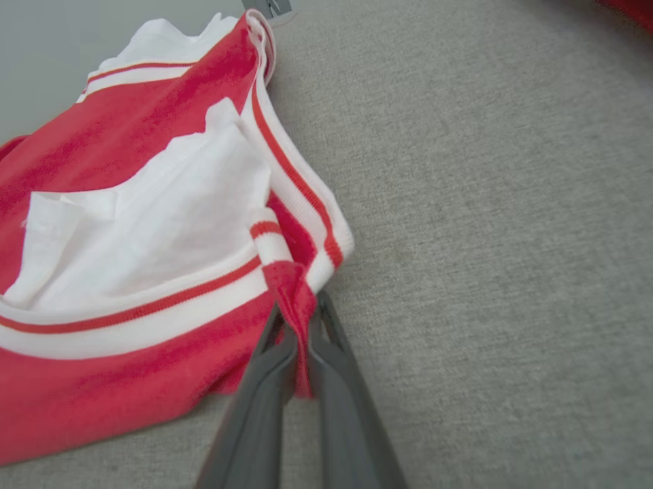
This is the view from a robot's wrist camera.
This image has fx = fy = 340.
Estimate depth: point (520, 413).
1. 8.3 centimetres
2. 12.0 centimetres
1.
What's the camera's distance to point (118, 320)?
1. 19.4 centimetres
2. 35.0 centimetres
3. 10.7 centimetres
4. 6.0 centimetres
3.
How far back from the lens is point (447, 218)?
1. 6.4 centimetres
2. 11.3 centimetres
2.
